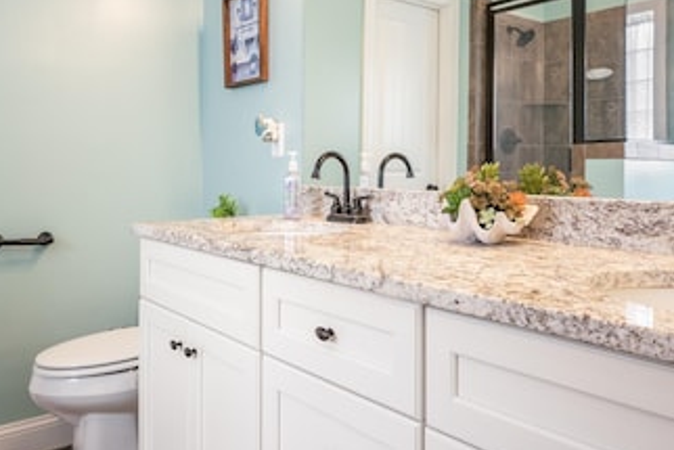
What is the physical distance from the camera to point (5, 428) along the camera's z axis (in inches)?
91.3

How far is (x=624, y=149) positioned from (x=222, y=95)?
172cm

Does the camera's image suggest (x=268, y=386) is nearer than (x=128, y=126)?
Yes

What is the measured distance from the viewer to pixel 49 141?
2328mm

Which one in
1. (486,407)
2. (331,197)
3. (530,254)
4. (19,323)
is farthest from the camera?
(19,323)

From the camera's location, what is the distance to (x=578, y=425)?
0.69 m

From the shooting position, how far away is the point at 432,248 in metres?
1.28

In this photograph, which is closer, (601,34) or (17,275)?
(601,34)

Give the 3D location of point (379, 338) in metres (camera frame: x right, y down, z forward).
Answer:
(0.07, 0.18, 0.96)

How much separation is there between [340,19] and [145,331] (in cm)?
111

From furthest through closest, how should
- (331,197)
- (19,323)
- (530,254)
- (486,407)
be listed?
(19,323), (331,197), (530,254), (486,407)

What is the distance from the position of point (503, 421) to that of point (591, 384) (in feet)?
0.49

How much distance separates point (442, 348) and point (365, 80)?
1.16 m

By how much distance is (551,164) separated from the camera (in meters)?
1.35

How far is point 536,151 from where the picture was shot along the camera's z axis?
1.38 m

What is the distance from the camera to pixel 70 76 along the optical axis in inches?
92.2

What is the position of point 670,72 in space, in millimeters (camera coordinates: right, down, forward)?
(652, -297, 1069)

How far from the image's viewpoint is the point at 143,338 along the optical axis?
178 cm

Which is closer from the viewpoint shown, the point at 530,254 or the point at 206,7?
the point at 530,254

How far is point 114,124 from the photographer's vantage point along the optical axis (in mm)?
2457

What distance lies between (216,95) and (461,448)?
201cm

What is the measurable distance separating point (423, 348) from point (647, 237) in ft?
1.93

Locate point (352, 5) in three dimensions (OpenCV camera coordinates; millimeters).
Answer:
(55, -700, 1813)
